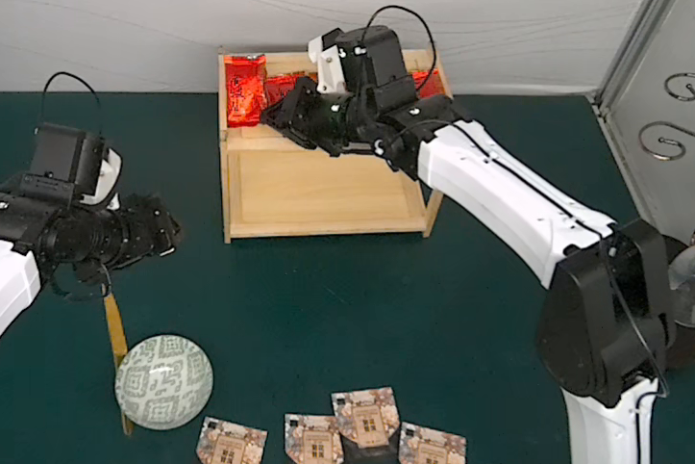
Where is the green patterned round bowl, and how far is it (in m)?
(164, 380), 0.902 m
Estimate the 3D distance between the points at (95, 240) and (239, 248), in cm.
39.2
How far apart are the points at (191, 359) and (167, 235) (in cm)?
22.8
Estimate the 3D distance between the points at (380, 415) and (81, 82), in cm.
54.5
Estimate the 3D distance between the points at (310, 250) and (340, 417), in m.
0.26
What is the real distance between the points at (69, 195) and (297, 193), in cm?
52.1
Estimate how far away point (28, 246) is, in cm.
55.0
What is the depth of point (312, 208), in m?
1.07
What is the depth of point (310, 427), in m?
0.87
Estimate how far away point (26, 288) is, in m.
0.55
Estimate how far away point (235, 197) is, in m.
1.08
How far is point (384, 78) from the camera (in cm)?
72.1
